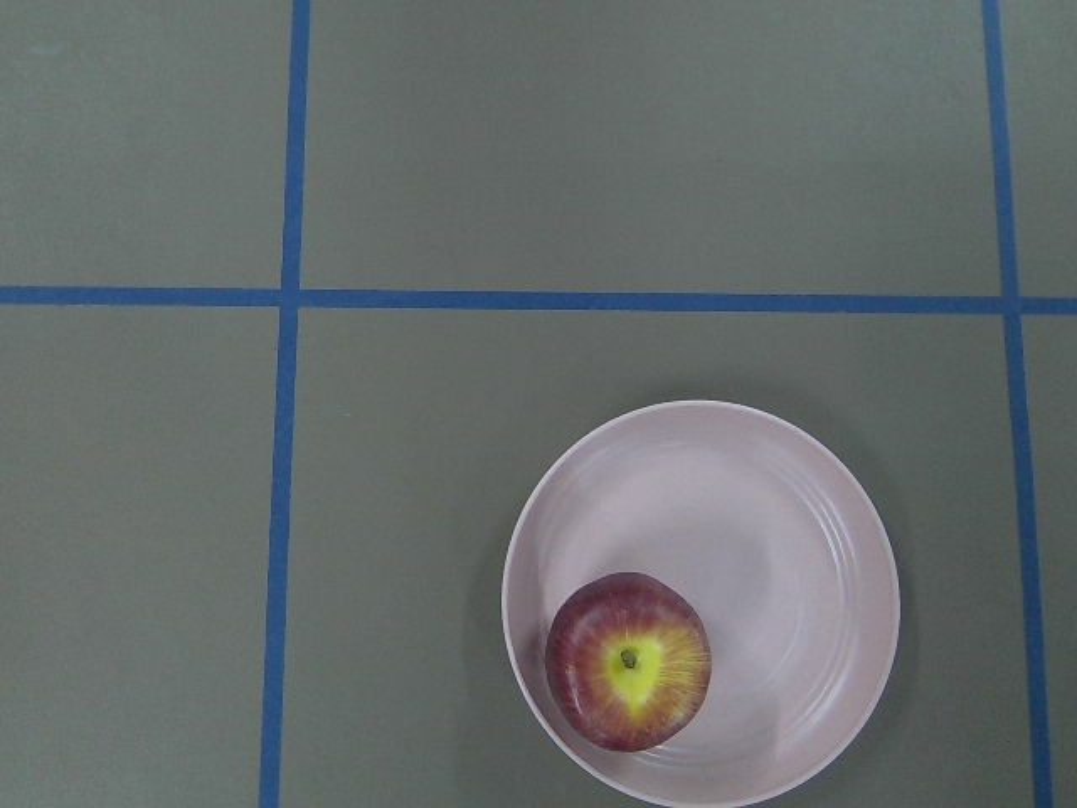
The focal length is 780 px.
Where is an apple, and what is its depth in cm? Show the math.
Location: (626, 643)
Endpoints: (566, 601), (688, 722)
Size in the image = sqrt((688 - 566)**2 + (722 - 601)**2) = 172 px
Real size ~ 7.4 cm
Distance from the camera = focal length * real size / size in the image = 780 * 7.4 / 172 = 33.6 cm
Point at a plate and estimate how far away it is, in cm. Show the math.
Location: (712, 497)
Endpoints: (502, 604), (899, 604)
Size in the image = 899 - 502 = 397 px
Real size ~ 20.1 cm
Distance from the camera = focal length * real size / size in the image = 780 * 20.1 / 397 = 39.5 cm
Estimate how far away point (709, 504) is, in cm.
41.7
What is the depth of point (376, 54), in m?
0.45
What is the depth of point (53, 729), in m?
0.40
